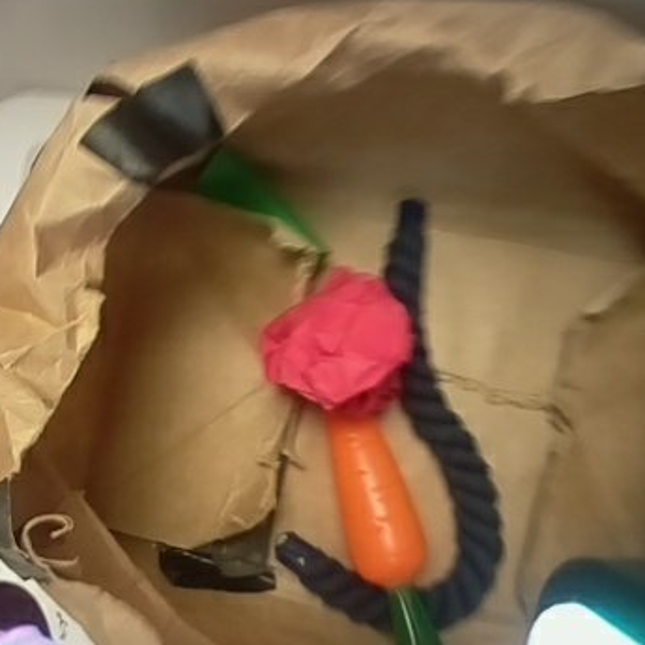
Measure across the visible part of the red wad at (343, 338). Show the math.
Actual size: about 4.8 cm
Edge pixels: (310, 400), (376, 277)
Size in the image = sqrt((376 - 310)^2 + (400 - 277)^2) = 140 px
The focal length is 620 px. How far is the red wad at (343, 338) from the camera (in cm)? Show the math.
Distance = focal length * actual size / size in the image = 620 * 4.8 / 140 = 21.3 cm
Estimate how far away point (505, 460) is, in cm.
24.3
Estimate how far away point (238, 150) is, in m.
0.251
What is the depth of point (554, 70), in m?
0.169
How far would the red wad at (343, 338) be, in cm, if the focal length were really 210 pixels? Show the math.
Distance = focal length * actual size / size in the image = 210 * 4.8 / 140 = 7.2 cm
